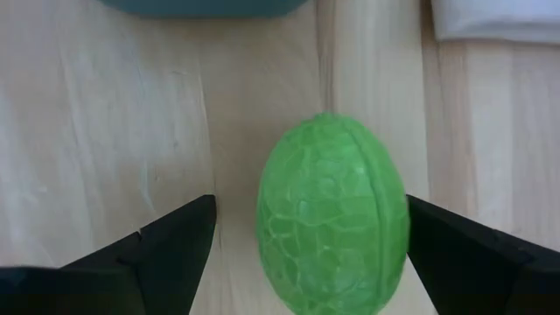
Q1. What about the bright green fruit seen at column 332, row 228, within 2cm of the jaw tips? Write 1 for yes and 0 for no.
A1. 0

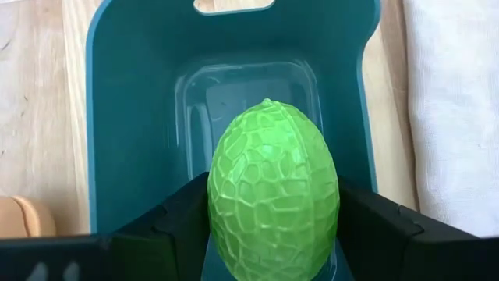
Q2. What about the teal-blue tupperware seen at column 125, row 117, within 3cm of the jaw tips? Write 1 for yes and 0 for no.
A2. 0

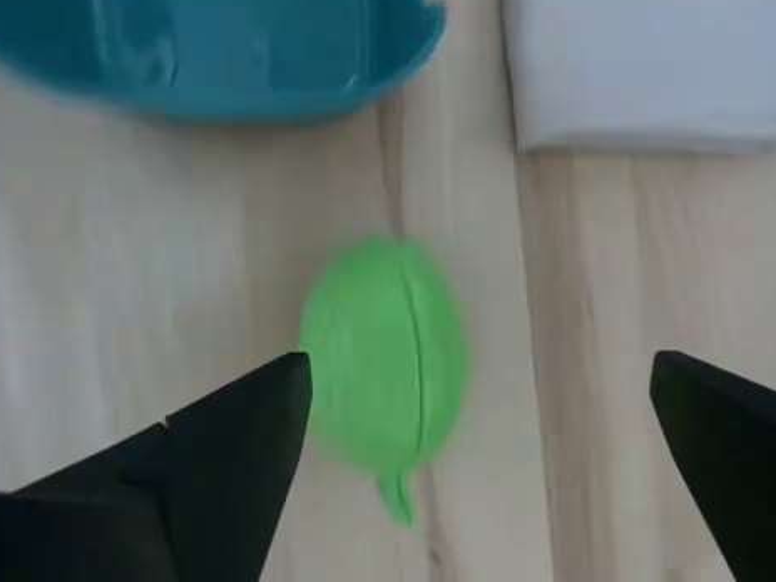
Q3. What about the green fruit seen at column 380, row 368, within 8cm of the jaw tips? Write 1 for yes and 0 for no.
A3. 1

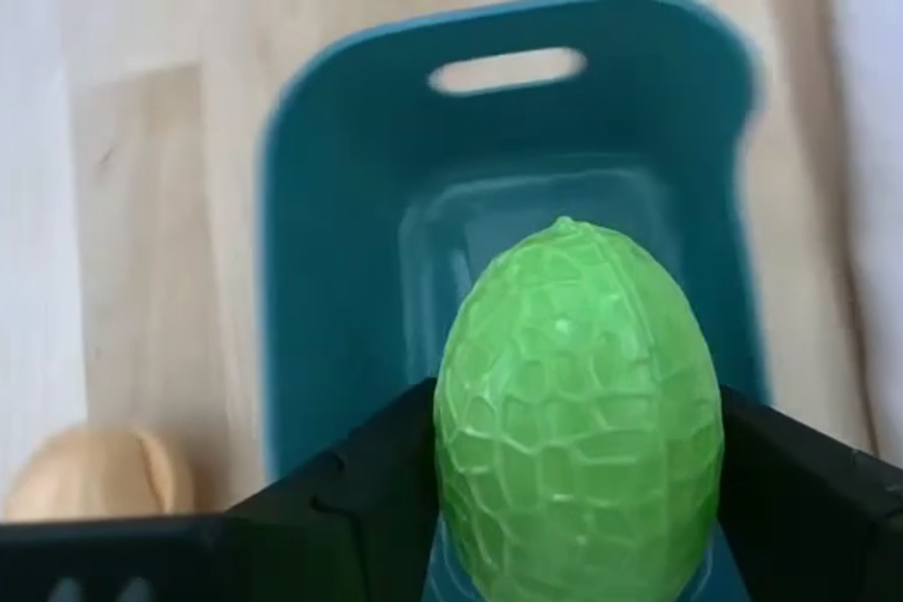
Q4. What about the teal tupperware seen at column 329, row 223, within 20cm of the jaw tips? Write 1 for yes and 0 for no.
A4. 1

